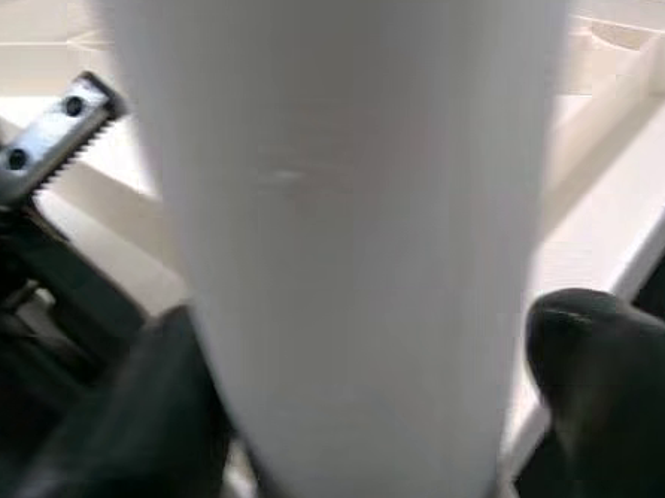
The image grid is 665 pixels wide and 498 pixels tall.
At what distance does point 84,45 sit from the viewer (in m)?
0.331

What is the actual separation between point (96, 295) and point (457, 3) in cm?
12.5

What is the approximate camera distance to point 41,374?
0.139 metres

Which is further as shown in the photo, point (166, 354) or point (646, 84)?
point (646, 84)

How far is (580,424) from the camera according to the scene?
0.070m

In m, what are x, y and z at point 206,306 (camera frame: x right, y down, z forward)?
(-0.013, 0.006, 0.061)

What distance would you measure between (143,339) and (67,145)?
0.300ft

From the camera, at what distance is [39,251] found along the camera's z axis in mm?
146

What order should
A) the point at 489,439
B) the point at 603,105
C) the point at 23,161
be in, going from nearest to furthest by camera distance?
1. the point at 489,439
2. the point at 23,161
3. the point at 603,105

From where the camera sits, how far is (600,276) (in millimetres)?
198

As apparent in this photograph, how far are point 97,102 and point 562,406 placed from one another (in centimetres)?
12.3

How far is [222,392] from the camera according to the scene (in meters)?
0.066

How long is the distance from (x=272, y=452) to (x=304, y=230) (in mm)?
29

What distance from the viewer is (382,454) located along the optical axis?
0.061 meters

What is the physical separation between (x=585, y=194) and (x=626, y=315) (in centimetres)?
17.8

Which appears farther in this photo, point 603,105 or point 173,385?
point 603,105

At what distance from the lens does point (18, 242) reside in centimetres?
14.4

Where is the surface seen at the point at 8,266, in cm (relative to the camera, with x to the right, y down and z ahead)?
(-8.0, 0.4, 15.0)

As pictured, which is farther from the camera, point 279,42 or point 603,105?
point 603,105

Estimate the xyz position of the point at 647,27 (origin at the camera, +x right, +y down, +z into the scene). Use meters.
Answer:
(0.166, -0.117, 0.314)

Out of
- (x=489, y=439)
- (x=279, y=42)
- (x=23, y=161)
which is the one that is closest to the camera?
(x=279, y=42)

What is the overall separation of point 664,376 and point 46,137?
0.445ft

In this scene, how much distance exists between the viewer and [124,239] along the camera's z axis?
0.246 m
